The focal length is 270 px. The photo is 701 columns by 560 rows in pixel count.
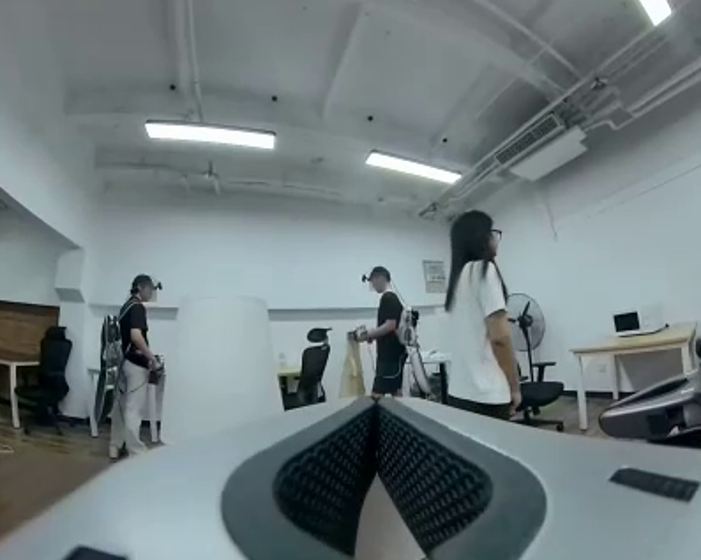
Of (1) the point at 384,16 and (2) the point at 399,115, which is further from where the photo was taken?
(2) the point at 399,115

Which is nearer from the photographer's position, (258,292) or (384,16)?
(384,16)

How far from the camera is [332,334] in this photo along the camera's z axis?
393.1 centimetres

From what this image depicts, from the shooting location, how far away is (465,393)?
887 mm

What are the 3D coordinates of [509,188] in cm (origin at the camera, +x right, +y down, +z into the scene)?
(258.0, -150.2, 373.6)

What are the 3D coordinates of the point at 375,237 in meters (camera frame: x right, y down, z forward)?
(0.405, -0.707, 4.376)

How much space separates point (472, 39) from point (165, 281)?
4393mm

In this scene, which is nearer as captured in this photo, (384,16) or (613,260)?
(384,16)

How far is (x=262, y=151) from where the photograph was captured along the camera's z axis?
3.19 m

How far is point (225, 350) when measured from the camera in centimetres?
30.3

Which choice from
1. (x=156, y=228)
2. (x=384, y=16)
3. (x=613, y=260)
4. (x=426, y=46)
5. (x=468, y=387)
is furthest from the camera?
(x=156, y=228)

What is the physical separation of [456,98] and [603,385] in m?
3.96

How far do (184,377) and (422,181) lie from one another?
4.37 m

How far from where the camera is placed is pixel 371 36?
73.83 inches

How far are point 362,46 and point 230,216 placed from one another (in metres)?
2.76

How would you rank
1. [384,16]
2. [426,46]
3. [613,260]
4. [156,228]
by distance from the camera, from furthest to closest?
[156,228]
[613,260]
[426,46]
[384,16]

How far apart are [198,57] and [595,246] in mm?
4841

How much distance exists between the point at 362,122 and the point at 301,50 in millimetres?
1152

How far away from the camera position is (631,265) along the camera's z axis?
80.78 inches

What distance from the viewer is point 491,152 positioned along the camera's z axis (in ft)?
8.97

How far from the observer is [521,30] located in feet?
4.96

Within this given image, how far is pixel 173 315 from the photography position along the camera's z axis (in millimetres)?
3260

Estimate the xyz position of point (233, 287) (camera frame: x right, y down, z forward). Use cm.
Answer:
(-159.1, 10.5, 354.7)
